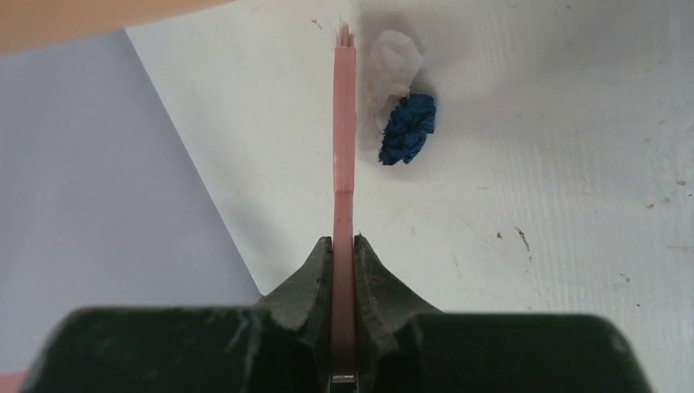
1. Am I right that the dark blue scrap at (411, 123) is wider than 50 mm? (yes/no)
No
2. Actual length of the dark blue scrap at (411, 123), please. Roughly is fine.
46 mm
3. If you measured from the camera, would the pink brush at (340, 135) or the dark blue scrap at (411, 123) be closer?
The pink brush
